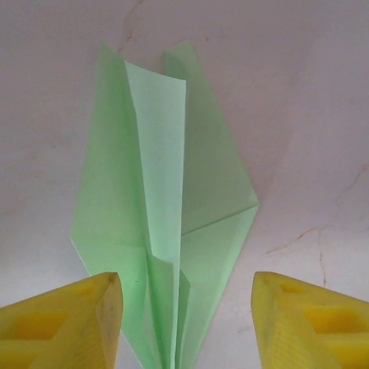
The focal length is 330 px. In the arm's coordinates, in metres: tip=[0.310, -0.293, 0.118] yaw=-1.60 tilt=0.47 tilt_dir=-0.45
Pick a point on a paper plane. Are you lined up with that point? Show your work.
Paper plane: pixel (164, 208)
Going straight down, the gripper lands at: (152, 223)
Gap right in the image ≈ 0.007 m
Gap up in the image ≈ 0.007 m
Image right, in the arm's axes = (cos(yaw), sin(yaw)) = (cos(-1.60), sin(-1.60)) = (-0.029, -1.000)
Image up, in the arm's axes = (-sin(yaw), cos(yaw)) = (1.000, -0.029)
Move = gap right × image right + gap up × image up = 0.007 × (-0.029, -1.000) + 0.007 × (1.000, -0.029) = (0.007, -0.007) m
New position = tip + move = (0.310, -0.293) + (0.007, -0.007) = (0.317, -0.300) m
Distance to move = √(0.007² + (-0.007)²) = 0.010 m
Lined up (within 0.02 m)? 0.010 < 0.02, so yes
